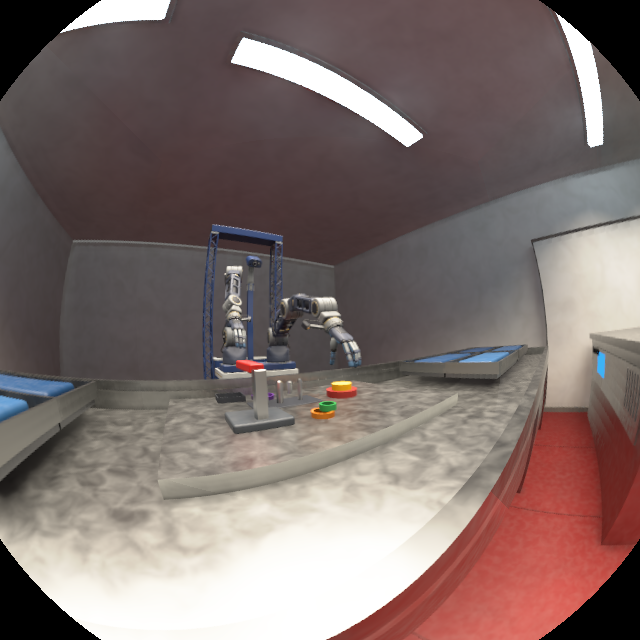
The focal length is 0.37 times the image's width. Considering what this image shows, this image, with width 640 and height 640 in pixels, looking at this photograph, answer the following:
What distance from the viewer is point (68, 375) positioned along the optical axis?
2668 mm

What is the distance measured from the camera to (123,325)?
140.11 inches

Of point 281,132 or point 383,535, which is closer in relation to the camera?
point 383,535

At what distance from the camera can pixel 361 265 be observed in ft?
17.61

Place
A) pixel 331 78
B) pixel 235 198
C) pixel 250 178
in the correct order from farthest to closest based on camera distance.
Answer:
pixel 235 198 > pixel 250 178 > pixel 331 78

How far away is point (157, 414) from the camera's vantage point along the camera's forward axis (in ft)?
2.33

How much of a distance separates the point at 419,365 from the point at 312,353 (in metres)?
4.76

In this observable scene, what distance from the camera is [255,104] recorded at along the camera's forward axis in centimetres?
140.7

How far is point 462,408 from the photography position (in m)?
0.73

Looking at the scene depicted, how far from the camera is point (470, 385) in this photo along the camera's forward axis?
1.06m

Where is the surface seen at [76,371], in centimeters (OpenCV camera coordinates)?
(-495.2, 104.7, 280.5)

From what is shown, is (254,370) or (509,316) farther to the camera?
(509,316)

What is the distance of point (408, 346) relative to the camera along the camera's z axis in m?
4.21

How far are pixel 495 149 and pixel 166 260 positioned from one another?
5.96m

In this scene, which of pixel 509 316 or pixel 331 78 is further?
pixel 509 316

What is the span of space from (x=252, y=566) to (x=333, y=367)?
6209 millimetres

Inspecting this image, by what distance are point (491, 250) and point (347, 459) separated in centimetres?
375.1

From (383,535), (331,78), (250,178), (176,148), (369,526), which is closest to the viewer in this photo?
(383,535)

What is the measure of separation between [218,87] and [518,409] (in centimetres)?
266.1

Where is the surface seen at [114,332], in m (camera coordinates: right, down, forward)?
(-4.147, 0.252, 3.430)

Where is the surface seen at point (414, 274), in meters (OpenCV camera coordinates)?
(1.785, -0.860, 4.116)

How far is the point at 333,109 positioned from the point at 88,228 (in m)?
4.55

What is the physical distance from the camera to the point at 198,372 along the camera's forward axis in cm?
437.5
